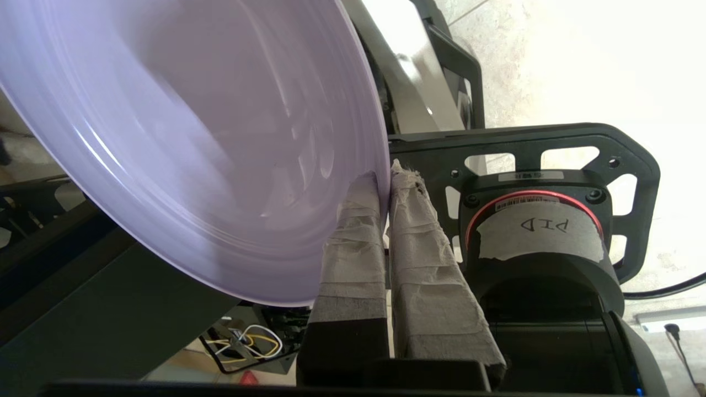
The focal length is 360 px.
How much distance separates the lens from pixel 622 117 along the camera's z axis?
2.294 ft

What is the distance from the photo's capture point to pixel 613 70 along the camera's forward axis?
64.7 centimetres

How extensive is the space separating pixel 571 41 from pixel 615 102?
0.528 ft

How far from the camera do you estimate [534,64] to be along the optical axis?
677 millimetres

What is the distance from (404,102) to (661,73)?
48.9 cm

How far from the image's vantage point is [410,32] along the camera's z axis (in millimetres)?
490

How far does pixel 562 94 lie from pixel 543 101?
1.44 inches

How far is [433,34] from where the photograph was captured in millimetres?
505

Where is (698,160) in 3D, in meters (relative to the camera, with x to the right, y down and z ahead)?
(0.716, -0.084, 0.717)

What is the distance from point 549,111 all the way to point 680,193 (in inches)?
14.58

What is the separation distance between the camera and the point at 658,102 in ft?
2.176

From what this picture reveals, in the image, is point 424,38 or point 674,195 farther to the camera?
point 674,195

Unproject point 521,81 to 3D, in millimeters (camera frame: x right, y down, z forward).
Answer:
(341, -240, 704)

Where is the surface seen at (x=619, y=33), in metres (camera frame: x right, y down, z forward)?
(0.467, -0.292, 0.607)

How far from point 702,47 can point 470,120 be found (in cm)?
41.6

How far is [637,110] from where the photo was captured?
0.683m

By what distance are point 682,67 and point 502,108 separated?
300 mm

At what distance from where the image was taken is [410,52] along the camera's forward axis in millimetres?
498

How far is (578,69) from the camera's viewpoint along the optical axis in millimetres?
661
